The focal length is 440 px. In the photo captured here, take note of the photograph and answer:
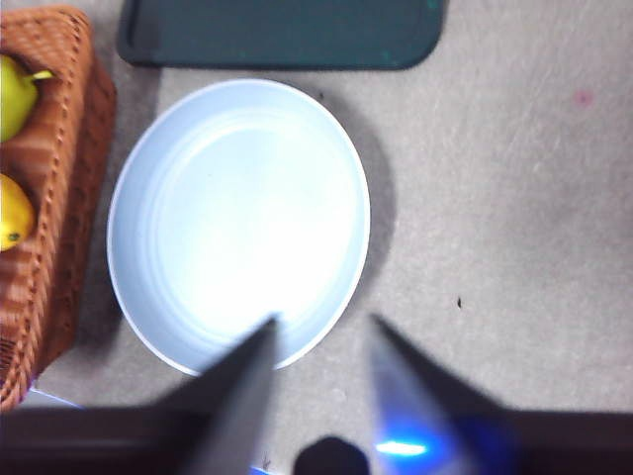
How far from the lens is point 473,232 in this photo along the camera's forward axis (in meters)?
0.264

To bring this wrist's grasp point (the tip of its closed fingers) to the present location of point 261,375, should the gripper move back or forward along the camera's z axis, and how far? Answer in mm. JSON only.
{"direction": "back", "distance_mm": 25}

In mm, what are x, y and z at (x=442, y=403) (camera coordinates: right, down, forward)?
(21, 30, 81)

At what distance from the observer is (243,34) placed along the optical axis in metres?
0.333

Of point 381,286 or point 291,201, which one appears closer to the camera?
point 381,286

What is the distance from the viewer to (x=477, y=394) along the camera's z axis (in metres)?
0.086

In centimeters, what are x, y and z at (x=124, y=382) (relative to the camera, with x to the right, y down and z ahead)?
(-15.3, 11.2, 34.3)

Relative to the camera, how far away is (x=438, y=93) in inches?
11.06

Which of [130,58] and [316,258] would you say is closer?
[316,258]

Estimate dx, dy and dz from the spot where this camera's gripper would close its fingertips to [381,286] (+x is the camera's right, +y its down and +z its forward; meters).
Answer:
(0.035, 0.002, 0.157)

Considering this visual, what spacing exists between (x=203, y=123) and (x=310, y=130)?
0.284 ft

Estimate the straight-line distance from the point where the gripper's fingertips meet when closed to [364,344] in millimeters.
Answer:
163

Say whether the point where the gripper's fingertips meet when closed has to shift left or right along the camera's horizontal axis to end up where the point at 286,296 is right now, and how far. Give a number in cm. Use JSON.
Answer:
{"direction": "left", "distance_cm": 2.7}

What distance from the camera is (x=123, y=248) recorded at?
0.324m

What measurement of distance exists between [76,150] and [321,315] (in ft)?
0.683

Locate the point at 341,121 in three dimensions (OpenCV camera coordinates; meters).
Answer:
(0.012, -0.078, 0.303)

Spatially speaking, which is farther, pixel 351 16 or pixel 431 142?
pixel 351 16

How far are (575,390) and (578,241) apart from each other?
0.259 ft

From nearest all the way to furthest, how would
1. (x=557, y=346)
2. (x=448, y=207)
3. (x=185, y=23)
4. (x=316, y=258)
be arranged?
(x=557, y=346) → (x=448, y=207) → (x=316, y=258) → (x=185, y=23)

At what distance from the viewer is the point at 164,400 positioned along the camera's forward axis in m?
0.082

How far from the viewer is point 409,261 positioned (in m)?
0.276

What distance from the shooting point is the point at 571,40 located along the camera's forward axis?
256mm

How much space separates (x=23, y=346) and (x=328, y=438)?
20.5 cm

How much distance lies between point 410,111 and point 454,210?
0.070m

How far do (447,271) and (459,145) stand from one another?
7.7 centimetres

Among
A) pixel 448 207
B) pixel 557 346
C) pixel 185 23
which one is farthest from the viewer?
pixel 185 23

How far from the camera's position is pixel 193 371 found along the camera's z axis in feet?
0.950
